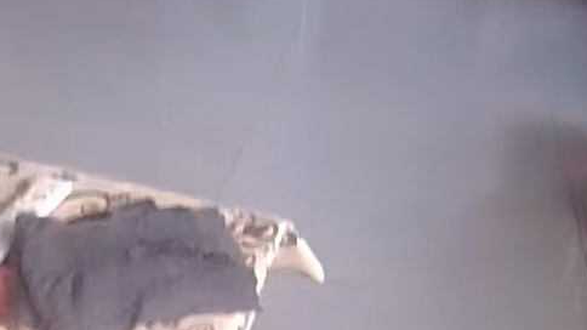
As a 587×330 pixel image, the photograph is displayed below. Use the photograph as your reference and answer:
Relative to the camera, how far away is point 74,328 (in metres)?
0.67

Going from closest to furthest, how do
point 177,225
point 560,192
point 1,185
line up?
1. point 177,225
2. point 1,185
3. point 560,192

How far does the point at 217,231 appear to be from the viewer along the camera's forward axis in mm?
792

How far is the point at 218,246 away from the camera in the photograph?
2.503ft

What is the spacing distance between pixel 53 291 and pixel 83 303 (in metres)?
0.03

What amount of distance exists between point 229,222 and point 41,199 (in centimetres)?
18.5

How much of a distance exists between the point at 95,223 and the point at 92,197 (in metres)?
0.11

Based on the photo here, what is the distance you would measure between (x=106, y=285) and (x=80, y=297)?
0.077 ft

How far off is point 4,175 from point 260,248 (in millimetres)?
289

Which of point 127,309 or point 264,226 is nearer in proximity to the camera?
point 127,309

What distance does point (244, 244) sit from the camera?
79.6 centimetres

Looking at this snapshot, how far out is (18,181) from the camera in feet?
2.81

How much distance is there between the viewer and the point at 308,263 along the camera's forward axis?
34.15 inches

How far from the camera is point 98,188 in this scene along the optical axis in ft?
2.81

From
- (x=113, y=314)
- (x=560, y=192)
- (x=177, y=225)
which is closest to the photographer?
(x=113, y=314)

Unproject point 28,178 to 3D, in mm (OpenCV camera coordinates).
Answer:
(-278, 15, 863)

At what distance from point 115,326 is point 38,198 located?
0.19 metres

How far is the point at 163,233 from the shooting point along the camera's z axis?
2.445 feet

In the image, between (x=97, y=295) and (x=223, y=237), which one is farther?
(x=223, y=237)

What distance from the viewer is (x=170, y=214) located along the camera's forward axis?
77.9cm

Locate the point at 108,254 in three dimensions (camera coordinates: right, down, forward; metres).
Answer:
(-0.164, 0.079, 0.721)

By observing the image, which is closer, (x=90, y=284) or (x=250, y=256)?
(x=90, y=284)

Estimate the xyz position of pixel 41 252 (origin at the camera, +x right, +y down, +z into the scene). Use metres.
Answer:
(-0.217, 0.076, 0.708)
